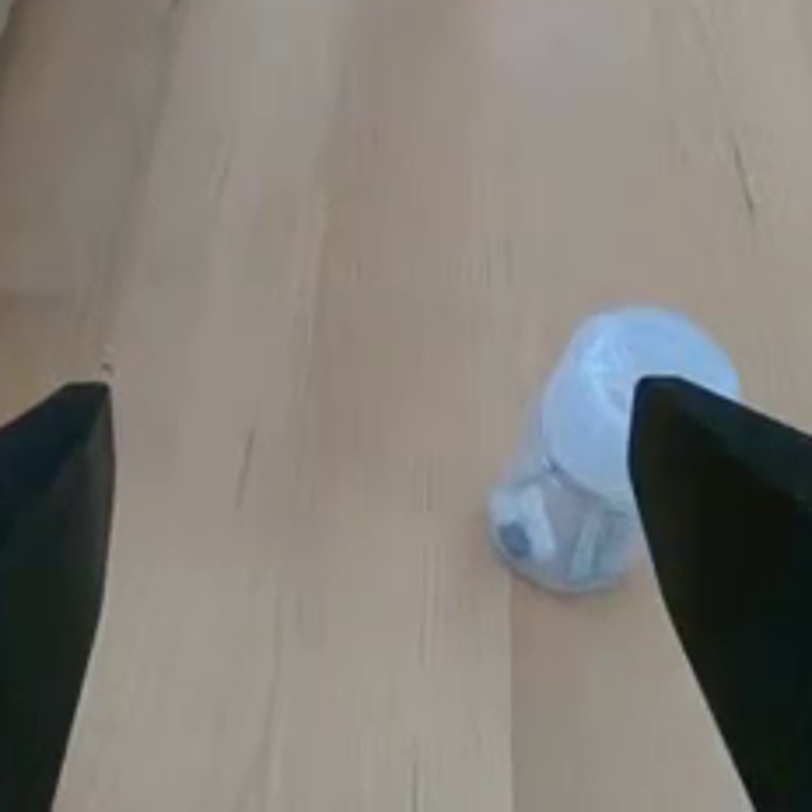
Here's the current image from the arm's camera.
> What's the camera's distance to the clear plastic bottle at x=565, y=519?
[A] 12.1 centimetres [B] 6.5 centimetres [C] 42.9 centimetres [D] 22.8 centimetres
D
